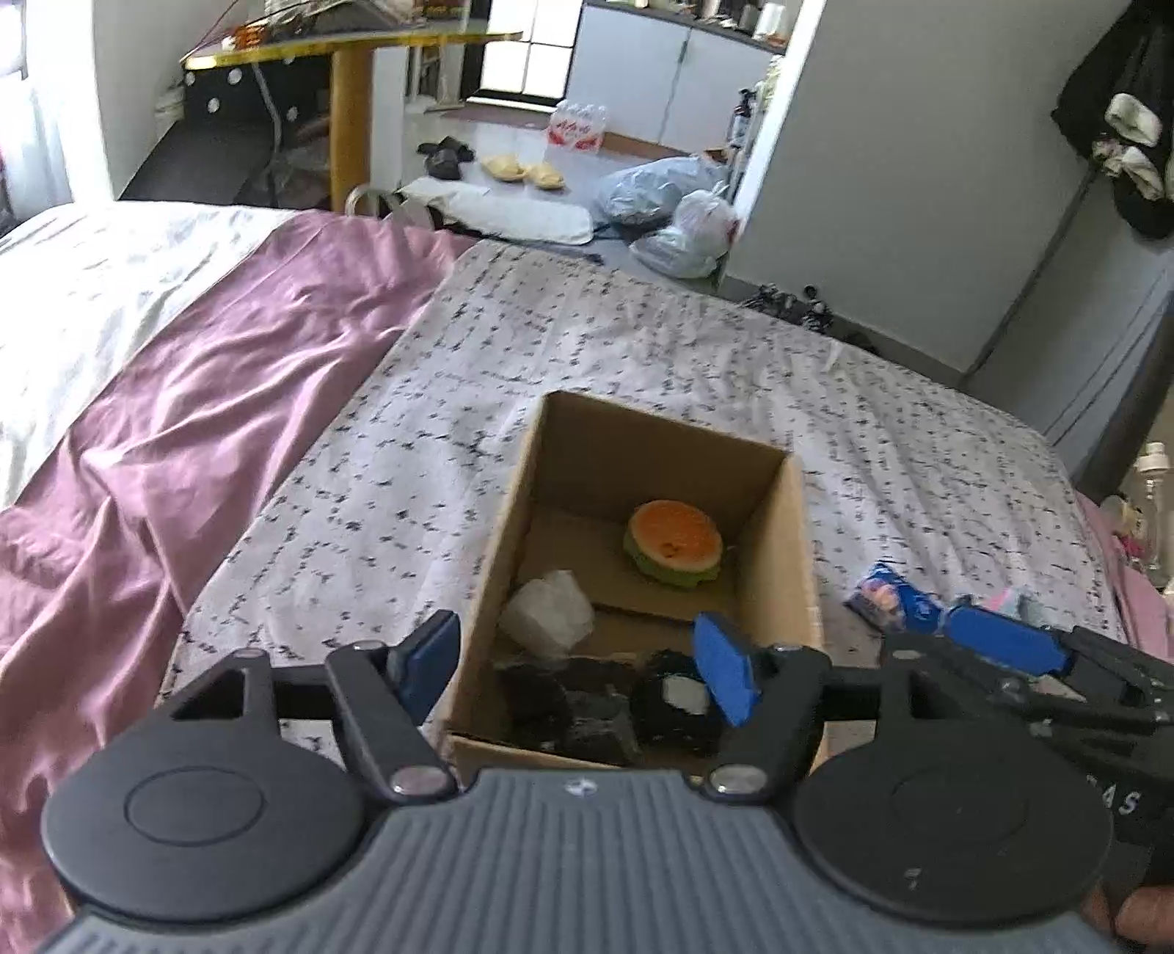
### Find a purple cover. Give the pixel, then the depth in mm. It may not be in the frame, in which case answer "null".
(x=221, y=412), 376 millimeters

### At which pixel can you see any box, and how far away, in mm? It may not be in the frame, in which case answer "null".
(x=778, y=558), 287 millimeters

